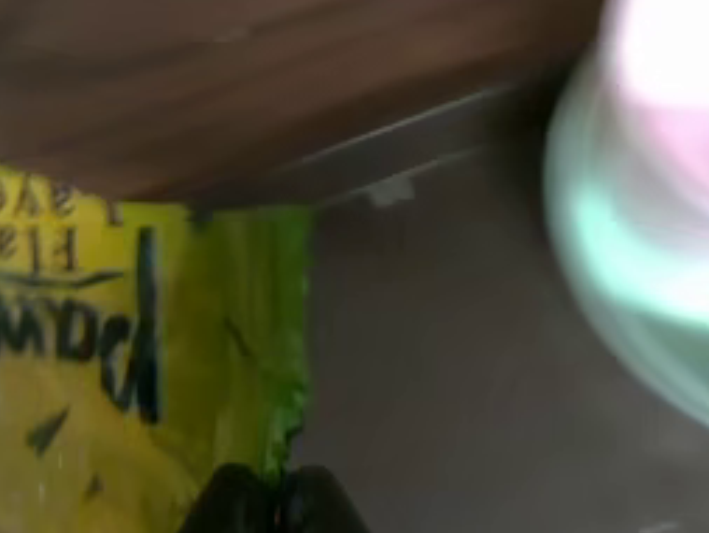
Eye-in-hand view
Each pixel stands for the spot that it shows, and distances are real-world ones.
- How long would a straight line from point 657,197 to point 354,12 be? Roughly is fine. Reply in plain English.
- Approximately 0.13 metres.
- How long would a straight line from point 396,189 to point 542,321 be? Roughly is fine. Reply in plain English.
- Approximately 0.05 metres.
- How long would a straight line from point 519,531 to point 640,208 be? Roughly is fine. Reply in plain English.
- Approximately 0.09 metres.
